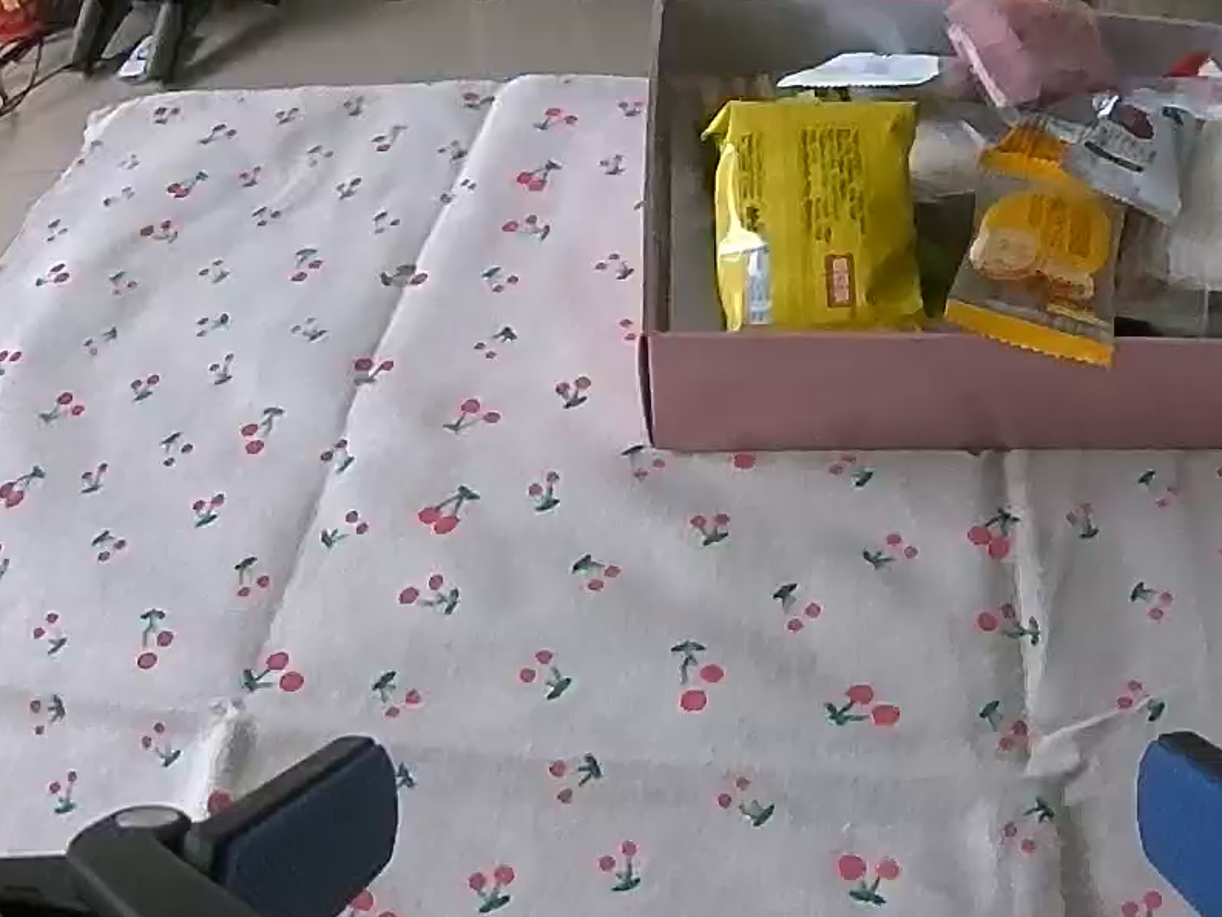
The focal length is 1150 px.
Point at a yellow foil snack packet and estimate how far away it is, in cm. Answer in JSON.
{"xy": [816, 218], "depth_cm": 30.2}
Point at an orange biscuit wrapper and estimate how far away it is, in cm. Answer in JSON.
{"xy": [1043, 249], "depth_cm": 30.5}
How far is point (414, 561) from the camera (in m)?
0.299
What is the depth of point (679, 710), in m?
0.272
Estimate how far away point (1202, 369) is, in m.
0.305
